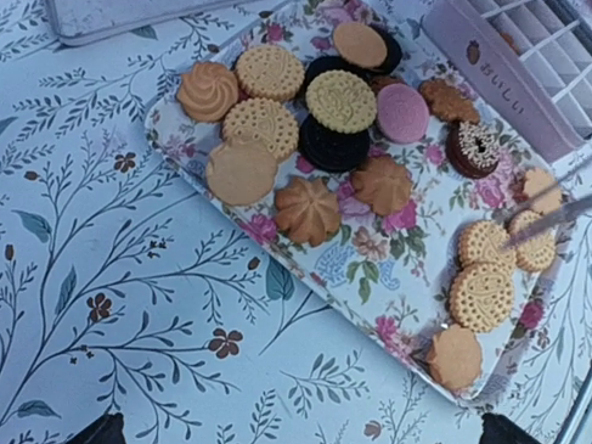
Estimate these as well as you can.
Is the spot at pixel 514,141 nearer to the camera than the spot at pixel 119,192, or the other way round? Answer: spot at pixel 119,192
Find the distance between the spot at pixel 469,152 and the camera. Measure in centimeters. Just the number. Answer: 28.0
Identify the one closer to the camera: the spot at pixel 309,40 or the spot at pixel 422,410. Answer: spot at pixel 422,410
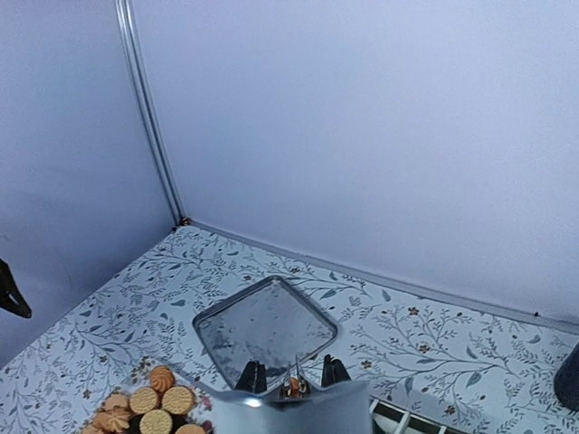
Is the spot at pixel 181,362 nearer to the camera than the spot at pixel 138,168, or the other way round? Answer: spot at pixel 181,362
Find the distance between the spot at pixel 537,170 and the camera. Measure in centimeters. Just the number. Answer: 31.7
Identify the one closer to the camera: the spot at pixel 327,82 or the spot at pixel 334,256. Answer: spot at pixel 327,82
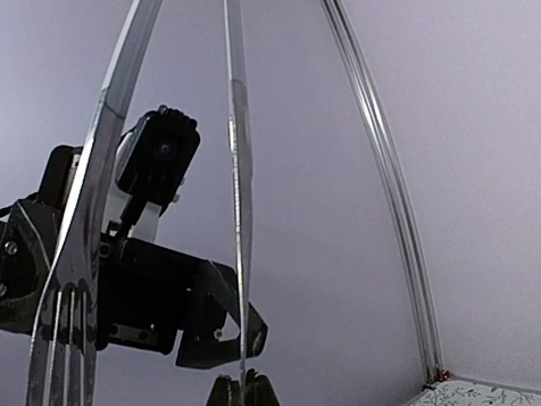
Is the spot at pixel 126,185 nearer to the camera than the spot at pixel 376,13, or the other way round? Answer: spot at pixel 126,185
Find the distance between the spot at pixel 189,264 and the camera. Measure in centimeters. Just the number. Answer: 22.2
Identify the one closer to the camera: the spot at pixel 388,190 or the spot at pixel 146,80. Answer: spot at pixel 146,80
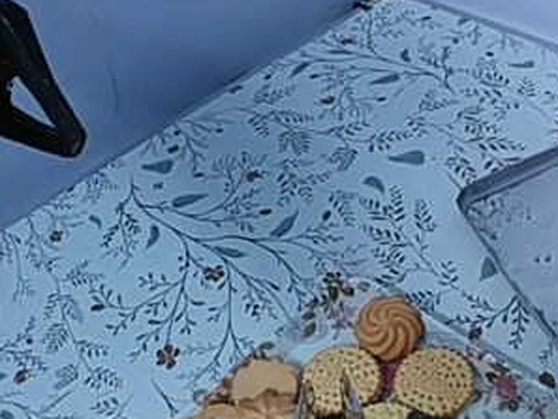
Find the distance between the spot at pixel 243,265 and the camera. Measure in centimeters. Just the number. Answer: 47.5
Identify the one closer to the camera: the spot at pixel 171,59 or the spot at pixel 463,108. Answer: spot at pixel 463,108
